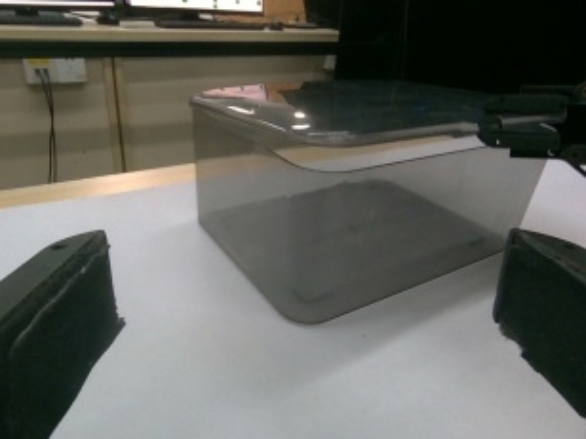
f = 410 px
Operator: The surface at x=556, y=221 closer than the surface at x=385, y=221? (yes/no)
Robot: No.
Operator: Which of the surface at x=320, y=137 and the surface at x=242, y=244 is the camera farther from?
Robot: surface at x=242, y=244
Operator: Give me the range from the camera to the surface at x=531, y=113. I need it in mm. Number only.
Robot: 242
Operator: What's the distance to the surface at x=480, y=215 from the camera position in mm? Number only.
Robot: 296
Operator: What's the camera's distance to the surface at x=301, y=386 in mm? Number only.
Robot: 207
Operator: Now find how far the surface at x=320, y=137 is from the surface at x=531, y=113. I need it in mm. Number only.
Robot: 127
